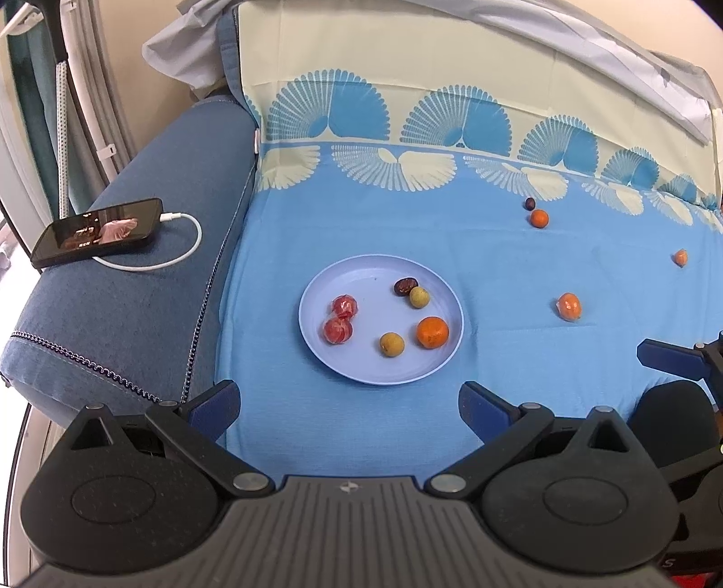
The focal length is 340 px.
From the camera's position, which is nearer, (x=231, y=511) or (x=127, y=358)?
(x=231, y=511)

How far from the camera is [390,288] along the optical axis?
442 mm

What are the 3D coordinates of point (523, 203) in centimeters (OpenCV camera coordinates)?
(34.6, -19.9, 59.5)

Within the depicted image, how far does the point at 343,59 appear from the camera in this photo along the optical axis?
0.553 metres

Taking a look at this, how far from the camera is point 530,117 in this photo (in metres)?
0.625

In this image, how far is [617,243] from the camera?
0.531m

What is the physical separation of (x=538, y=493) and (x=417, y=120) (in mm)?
741

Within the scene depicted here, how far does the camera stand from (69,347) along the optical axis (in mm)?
199

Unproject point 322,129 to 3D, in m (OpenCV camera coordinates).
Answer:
(-0.061, -0.365, 0.642)

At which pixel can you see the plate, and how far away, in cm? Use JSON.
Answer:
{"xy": [334, 362], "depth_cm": 36.9}

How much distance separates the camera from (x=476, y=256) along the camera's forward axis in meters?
0.495

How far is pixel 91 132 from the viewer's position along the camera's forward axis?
0.528 meters

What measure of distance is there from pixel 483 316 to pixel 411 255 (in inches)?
5.68

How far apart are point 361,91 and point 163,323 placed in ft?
1.929

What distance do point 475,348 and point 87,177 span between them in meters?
0.939

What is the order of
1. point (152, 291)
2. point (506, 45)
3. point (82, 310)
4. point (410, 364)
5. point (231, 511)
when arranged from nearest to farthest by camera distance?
point (231, 511) < point (82, 310) < point (152, 291) < point (410, 364) < point (506, 45)

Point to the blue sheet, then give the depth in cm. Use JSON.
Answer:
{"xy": [497, 253], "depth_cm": 50.2}

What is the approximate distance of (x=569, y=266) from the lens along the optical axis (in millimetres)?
484

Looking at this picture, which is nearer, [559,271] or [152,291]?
[152,291]

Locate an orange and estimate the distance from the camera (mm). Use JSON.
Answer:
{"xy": [432, 332], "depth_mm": 370}
